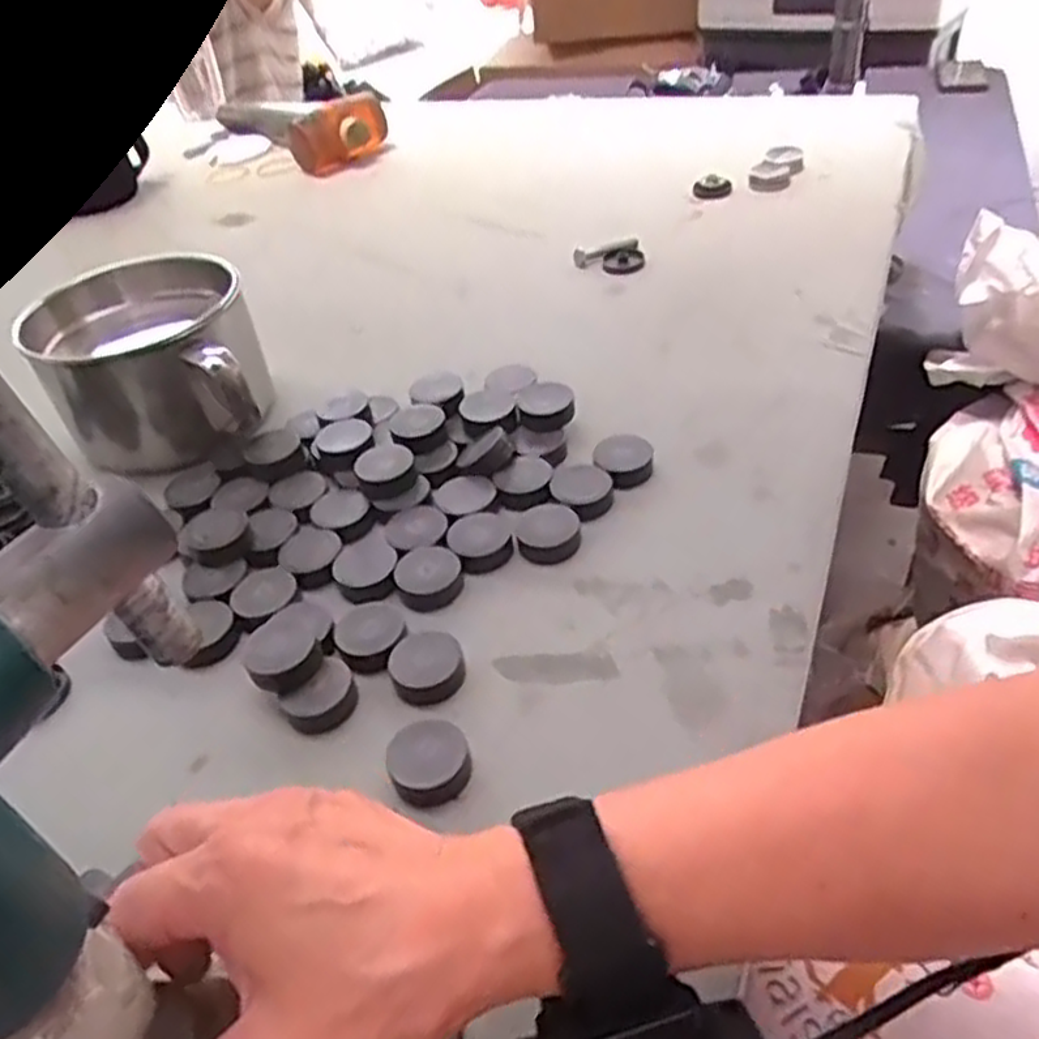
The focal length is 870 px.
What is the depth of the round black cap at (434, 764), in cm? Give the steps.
Edge pixels: (429, 719), (429, 808)
Real size: about 3.6 cm
Size in the image = 808 - 719 = 89 px
Depth = focal length * real size / size in the image = 870 * 3.6 / 89 = 35.2 cm
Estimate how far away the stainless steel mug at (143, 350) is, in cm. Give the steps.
Edge pixels: (19, 353), (238, 272)
Real size: about 14.6 cm
Size in the image = sqrt((238 - 19)^2 + (353 - 272)^2) = 233 px
Depth = focal length * real size / size in the image = 870 * 14.6 / 233 = 54.5 cm
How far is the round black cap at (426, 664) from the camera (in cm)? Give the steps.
Edge pixels: (387, 668), (465, 668)
Real size: about 3.5 cm
Size in the image = 465 - 387 = 78 px
Depth = focal length * real size / size in the image = 870 * 3.5 / 78 = 39.0 cm
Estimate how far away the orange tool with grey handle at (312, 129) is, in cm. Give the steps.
Edge pixels: (219, 124), (383, 109)
Real size: about 19.3 cm
Size in the image = sqrt((383 - 219)^2 + (124 - 109)^2) = 165 px
Depth = focal length * real size / size in the image = 870 * 19.3 / 165 = 101.8 cm
